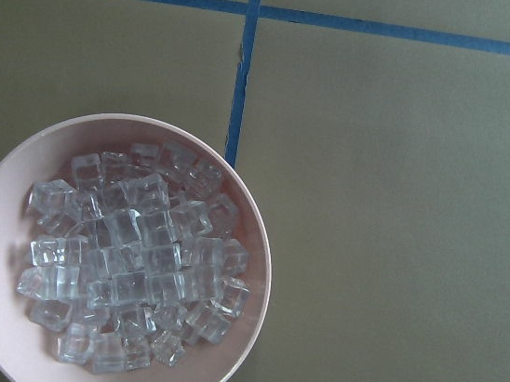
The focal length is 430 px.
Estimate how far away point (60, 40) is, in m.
0.368
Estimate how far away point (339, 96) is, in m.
0.366
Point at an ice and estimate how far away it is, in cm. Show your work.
Location: (51, 314)
Endpoints: (30, 310), (69, 319)
Apparent span = √((69 - 30)² + (319 - 310)²) = 40 px
True span ≈ 3.0 cm
Distance from the camera = focal length · true span / apparent span = 430 · 3.0 / 40 = 32.2 cm
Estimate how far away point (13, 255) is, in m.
0.322
